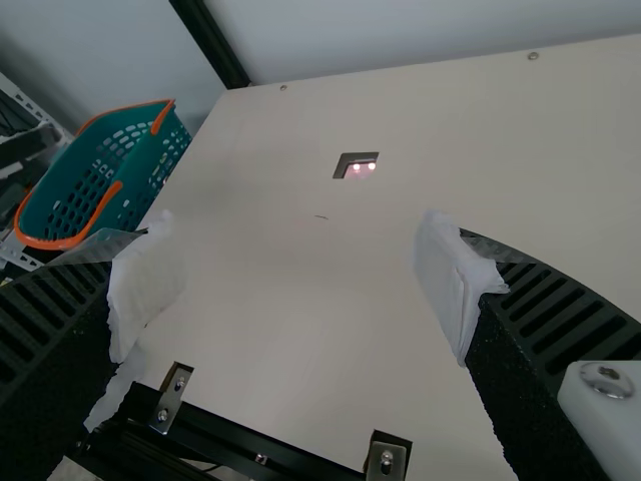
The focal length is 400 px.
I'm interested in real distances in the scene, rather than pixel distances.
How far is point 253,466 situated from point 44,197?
2.389ft

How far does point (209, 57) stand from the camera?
0.763 meters

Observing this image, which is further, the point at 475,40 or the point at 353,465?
the point at 475,40

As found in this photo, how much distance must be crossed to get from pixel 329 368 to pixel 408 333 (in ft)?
0.308

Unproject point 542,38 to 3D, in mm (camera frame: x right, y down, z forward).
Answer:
(331, -302, 582)

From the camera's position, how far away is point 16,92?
1.012 metres

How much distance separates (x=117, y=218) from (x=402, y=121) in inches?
20.38

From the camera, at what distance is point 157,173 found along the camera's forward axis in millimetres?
784

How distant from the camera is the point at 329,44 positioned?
0.706 meters

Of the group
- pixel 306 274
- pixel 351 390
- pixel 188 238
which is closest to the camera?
pixel 351 390

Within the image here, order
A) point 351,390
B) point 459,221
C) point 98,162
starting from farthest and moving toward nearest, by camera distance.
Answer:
point 98,162 → point 459,221 → point 351,390

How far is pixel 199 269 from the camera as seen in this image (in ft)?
1.928

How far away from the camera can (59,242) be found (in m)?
0.691

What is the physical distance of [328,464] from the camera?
14.85 inches

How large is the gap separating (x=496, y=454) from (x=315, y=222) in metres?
0.338

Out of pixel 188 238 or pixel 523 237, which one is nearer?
pixel 523 237

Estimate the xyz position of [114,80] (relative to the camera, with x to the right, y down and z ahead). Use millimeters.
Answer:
(-522, -403, 983)

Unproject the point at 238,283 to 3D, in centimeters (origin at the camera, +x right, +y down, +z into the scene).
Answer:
(-11.4, 5.9, 54.3)

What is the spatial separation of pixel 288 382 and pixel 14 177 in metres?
1.087

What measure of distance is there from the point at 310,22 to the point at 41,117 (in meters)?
0.854

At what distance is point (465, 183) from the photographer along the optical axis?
1.610 feet

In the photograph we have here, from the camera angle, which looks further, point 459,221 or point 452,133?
point 452,133

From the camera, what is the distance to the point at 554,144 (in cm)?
47.2
